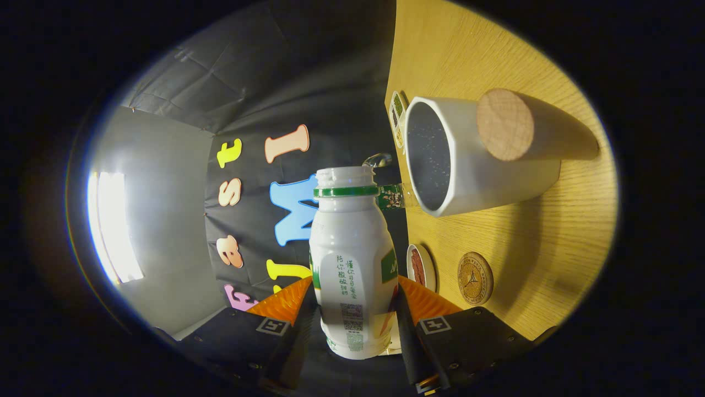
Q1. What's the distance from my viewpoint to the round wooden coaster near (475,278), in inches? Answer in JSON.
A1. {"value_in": 6.2}

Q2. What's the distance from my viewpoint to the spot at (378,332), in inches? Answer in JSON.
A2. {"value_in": 3.9}

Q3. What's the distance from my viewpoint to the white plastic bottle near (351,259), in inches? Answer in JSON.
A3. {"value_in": 3.5}

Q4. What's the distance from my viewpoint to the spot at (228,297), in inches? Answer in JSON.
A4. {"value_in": 33.4}

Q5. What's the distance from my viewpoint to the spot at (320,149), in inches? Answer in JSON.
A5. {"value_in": 32.0}

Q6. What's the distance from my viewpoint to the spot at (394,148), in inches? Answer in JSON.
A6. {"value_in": 29.7}

